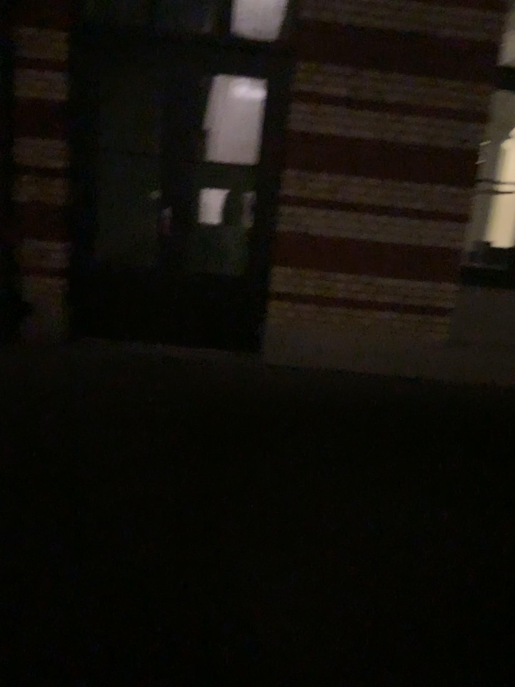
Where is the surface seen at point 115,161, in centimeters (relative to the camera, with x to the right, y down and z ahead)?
(-115, -142, 468)

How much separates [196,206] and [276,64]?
50.0 inches

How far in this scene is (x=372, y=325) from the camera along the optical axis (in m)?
4.85

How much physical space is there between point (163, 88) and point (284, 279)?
5.86 feet

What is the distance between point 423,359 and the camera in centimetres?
492

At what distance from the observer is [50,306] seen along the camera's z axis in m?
4.74

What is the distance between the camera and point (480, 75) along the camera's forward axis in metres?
4.38

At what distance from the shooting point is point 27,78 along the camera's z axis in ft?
14.0

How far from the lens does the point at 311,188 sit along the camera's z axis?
457cm

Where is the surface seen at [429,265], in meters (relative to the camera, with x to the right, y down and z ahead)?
(1.42, -0.58, 4.73)

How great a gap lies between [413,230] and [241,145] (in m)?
1.57

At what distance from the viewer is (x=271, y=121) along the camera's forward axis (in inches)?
182

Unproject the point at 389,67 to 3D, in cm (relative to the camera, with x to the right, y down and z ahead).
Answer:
(100, -203, 435)

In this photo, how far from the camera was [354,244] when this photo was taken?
4.68 m

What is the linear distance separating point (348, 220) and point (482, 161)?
3.75 ft

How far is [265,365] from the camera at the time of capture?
4840 millimetres
